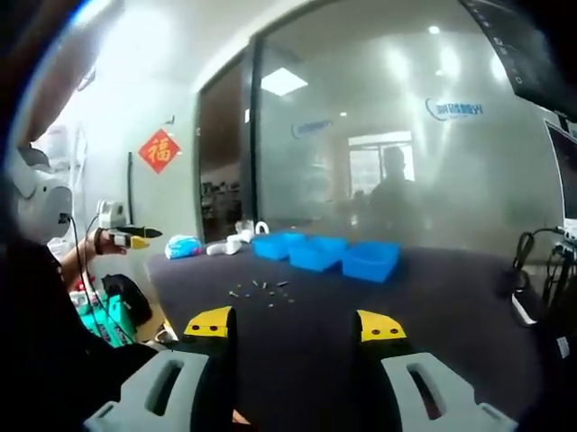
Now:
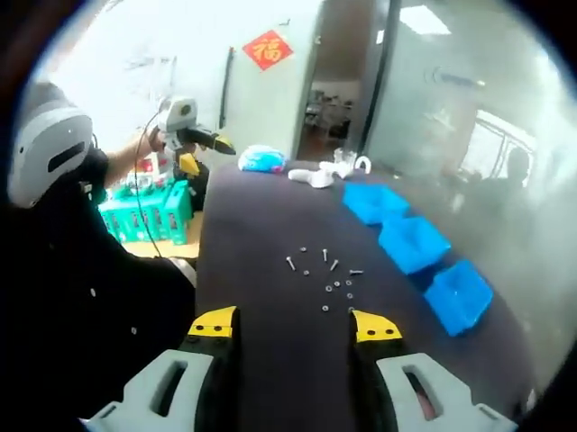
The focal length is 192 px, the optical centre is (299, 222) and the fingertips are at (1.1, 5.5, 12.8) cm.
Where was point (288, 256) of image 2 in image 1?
[231, 291]
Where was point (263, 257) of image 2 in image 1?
[212, 300]
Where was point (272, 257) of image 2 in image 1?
[219, 299]
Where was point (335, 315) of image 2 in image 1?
[284, 309]
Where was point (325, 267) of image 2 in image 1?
[259, 288]
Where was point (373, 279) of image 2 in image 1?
[298, 283]
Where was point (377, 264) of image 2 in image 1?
[297, 276]
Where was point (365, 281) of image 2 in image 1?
[293, 286]
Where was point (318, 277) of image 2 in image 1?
[257, 294]
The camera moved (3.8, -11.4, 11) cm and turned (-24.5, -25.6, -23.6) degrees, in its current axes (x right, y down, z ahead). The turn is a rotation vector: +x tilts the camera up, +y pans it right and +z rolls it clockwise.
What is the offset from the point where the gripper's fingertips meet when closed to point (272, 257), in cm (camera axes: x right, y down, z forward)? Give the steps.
Match in image 1: (219, 299)
Lens distortion: large, but it has little effect on this depth
Without the rotation = (219, 299) rotated by (24.5, 25.6, 23.6) degrees = (305, 195)
Shift in y = 195 - 257 = -62 px
Pixels from centre = 195 - 222 = -27 px
Depth = (focal length × move down - pixels from centre × move ahead) / shift = (192 × (-11.4) - (-27) × 11) / (-62) = (-2188.8 - (-297)) / (-62) = -1891.8 / (-62) = 30.5 cm
Right of the camera ≈ -4.3 cm
Down from the camera ≈ 5.8 cm
From the fingertips = (right, down, depth) - fingertips = (-4.3, 5.8, 30.5) - (1.1, 5.5, 12.8) = (-5.4, 0.3, 17.7) cm
Is that point where the fingertips would close? no
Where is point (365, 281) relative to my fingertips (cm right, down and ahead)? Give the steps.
Match in image 1: (293, 286)
Lens distortion: small
Without the rotation = (293, 286) rotated by (24.5, 25.6, 23.6) degrees = (371, 214)
Shift in y = 214 - 281 = -67 px
Pixels from centre = 214 - 222 = -8 px
Depth = (focal length × move down - pixels from centre × move ahead) / shift = (192 × (-11.4) - (-8) × 11) / (-67) = (-2188.8 - (-88)) / (-67) = -2100.8 / (-67) = 31.4 cm
Right of the camera ≈ 11.7 cm
Down from the camera ≈ 10.5 cm
From the fingertips = (right, down, depth) - fingertips = (11.7, 10.5, 31.4) - (1.1, 5.5, 12.8) = (10.6, 5.0, 18.6) cm
Is that point where the fingertips would close? no
